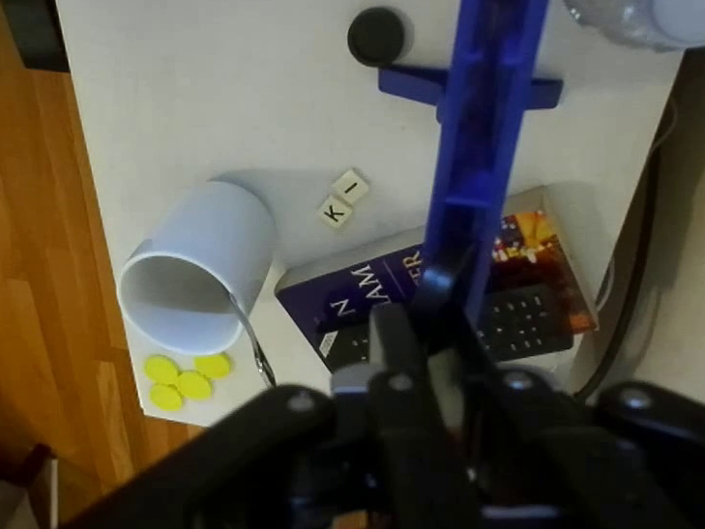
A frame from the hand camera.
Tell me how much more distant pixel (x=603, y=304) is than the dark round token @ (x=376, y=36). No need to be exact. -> Around 10 centimeters
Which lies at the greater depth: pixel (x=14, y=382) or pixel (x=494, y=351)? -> Pixel (x=14, y=382)
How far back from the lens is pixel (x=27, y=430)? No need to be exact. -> Around 183 centimeters
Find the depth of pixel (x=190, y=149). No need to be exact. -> Around 46 centimeters
